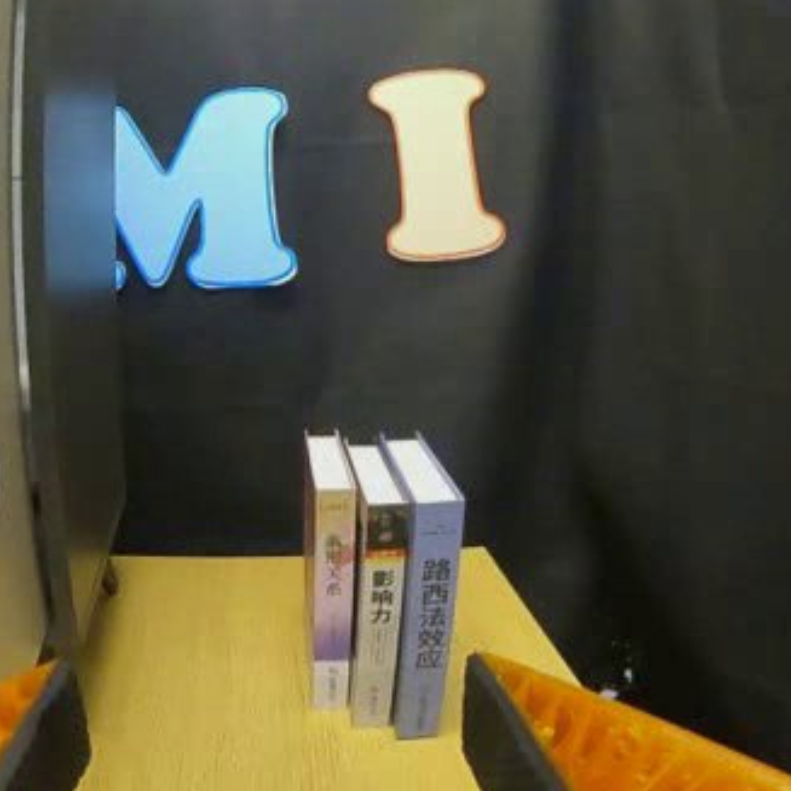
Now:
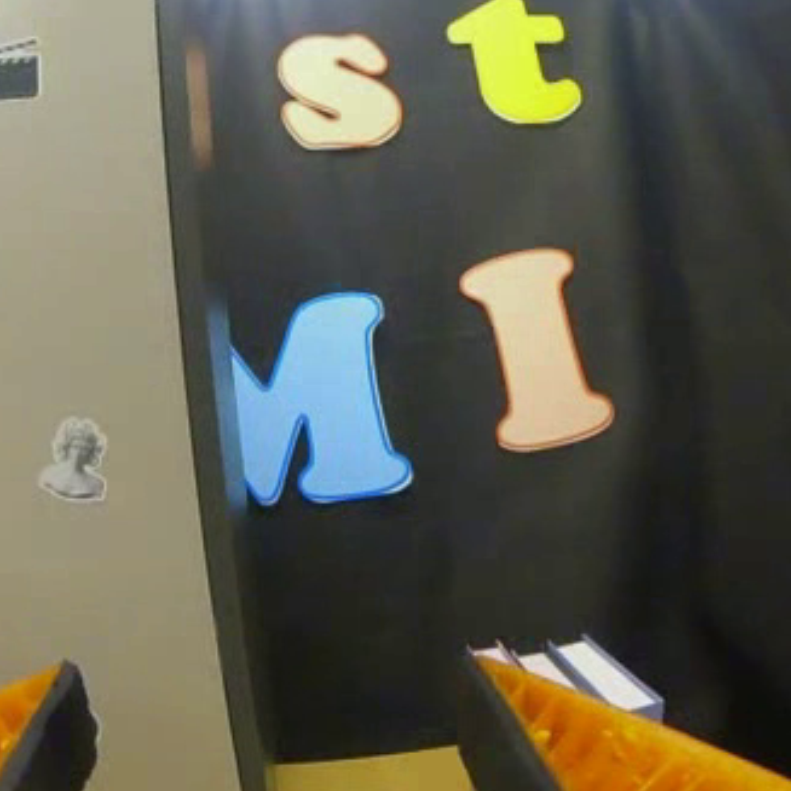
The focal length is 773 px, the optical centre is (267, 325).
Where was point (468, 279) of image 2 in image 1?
[377, 90]
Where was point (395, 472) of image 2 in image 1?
[281, 265]
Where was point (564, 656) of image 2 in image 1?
[392, 452]
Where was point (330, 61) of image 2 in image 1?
out of view
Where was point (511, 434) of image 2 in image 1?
[400, 242]
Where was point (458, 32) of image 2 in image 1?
out of view
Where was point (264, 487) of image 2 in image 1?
[153, 268]
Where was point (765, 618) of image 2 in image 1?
[632, 465]
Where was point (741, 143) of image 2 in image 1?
out of view
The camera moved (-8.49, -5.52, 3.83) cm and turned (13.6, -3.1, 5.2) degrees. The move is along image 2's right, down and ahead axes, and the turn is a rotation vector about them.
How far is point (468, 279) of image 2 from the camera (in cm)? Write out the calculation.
Same point in image 1: (377, 90)
Lens distortion: too large to triangulate
Estimated depth: about 97.8 cm
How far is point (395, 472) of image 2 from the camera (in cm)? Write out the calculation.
Same point in image 1: (281, 265)
Lens distortion: too large to triangulate
Estimated depth: about 91.8 cm
